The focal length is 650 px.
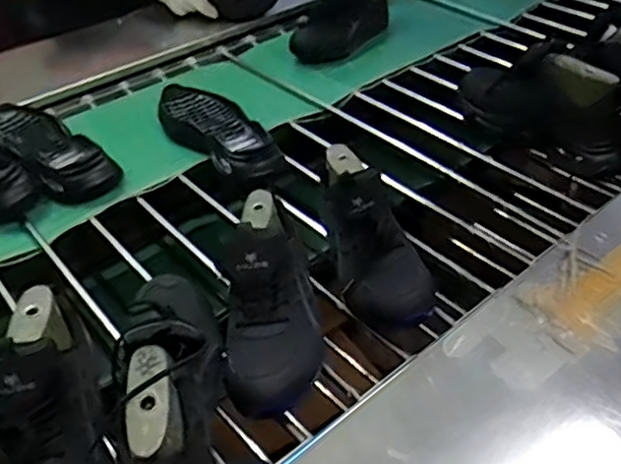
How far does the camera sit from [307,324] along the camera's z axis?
65.1 cm

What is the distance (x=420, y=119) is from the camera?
102.9 centimetres

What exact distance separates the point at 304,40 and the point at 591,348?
792 mm

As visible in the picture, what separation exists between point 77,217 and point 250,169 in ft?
0.791

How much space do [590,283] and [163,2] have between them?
0.982 metres

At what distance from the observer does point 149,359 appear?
53.9cm

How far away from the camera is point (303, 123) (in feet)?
3.451

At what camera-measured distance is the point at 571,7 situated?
4.309ft

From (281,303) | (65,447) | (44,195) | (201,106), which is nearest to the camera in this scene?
(65,447)

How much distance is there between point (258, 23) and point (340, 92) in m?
0.325

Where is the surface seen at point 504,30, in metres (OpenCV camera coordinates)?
(0.385, -0.399, 1.275)

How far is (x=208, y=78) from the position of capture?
1.203 metres

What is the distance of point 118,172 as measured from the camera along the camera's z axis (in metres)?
0.944

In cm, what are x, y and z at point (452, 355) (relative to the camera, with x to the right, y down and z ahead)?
(13.7, 11.9, 62.0)

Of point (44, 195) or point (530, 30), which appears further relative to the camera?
point (530, 30)

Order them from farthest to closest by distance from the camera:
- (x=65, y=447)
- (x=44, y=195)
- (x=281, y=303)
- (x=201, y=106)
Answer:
1. (x=201, y=106)
2. (x=44, y=195)
3. (x=281, y=303)
4. (x=65, y=447)

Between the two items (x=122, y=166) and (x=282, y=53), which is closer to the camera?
(x=122, y=166)

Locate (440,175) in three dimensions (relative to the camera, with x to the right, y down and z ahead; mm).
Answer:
(184, -80, 915)

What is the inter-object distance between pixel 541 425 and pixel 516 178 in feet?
1.399

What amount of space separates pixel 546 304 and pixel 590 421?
14.6 centimetres

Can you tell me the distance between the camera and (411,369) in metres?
0.608

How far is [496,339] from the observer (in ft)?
2.061

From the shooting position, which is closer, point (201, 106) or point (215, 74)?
point (201, 106)
